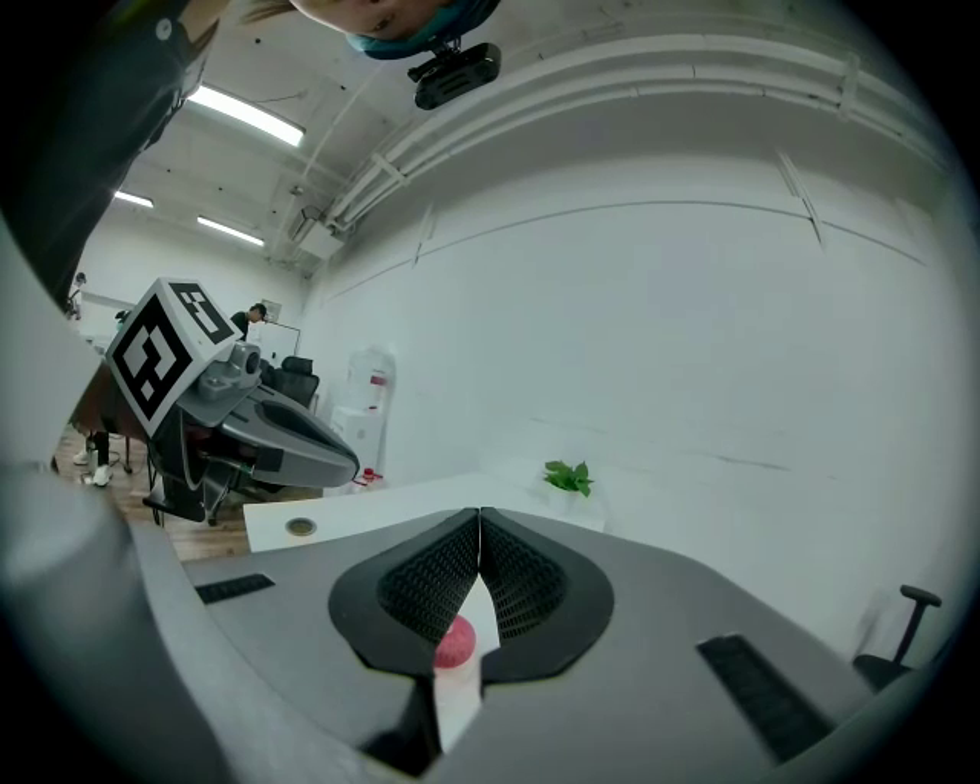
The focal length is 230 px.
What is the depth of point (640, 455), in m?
0.724
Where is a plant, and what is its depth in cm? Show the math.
Location: (567, 478)
Edge pixels: (546, 468), (593, 482)
Apparent size = sqrt((593 - 546)^2 + (482 - 468)^2) = 49 px
Actual size: about 17.6 cm
Distance from the camera = focal length * actual size / apparent size = 230 * 17.6 / 49 = 82.6 cm
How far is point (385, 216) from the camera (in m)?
2.232
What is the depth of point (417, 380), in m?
1.417
